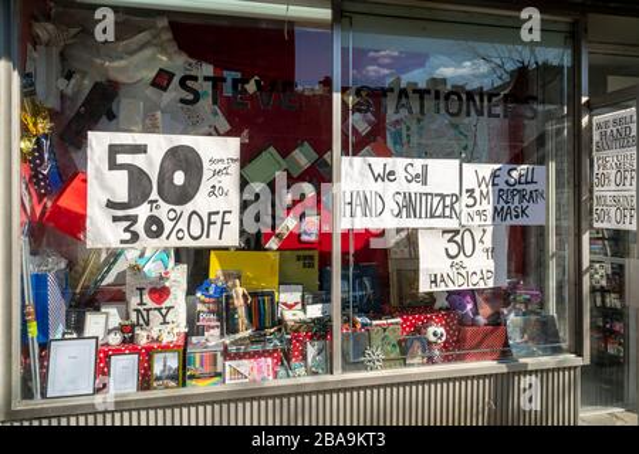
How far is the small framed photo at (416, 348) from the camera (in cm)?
375.8
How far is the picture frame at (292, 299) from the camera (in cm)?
375.2
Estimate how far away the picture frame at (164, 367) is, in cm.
334.8
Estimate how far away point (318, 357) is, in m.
3.57
